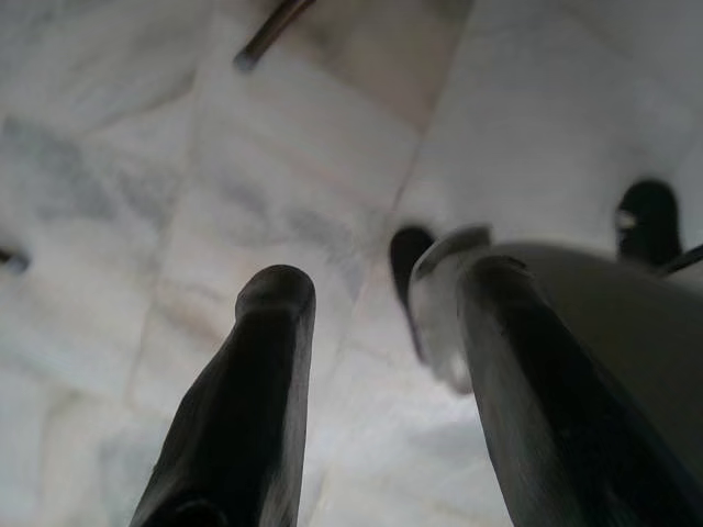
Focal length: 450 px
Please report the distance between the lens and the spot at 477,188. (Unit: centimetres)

55.3 cm

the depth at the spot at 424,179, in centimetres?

55.6 cm

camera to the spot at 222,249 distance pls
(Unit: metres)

0.585 m

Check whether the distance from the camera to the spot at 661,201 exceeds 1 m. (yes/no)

no

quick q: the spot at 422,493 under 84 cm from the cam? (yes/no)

yes

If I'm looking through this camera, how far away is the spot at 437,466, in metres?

0.608 m

